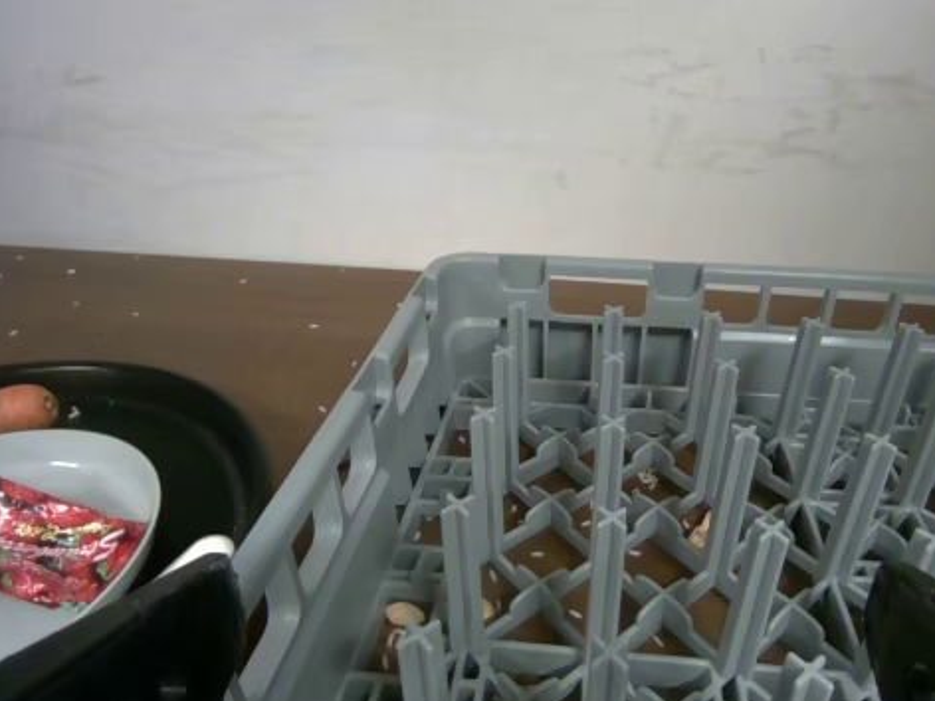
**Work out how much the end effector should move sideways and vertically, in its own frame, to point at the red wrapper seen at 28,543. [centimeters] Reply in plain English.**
Move the gripper 24.2 cm to the left and 13.1 cm down.

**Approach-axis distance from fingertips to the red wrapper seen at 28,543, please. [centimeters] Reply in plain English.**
That'd be 16.0 cm.

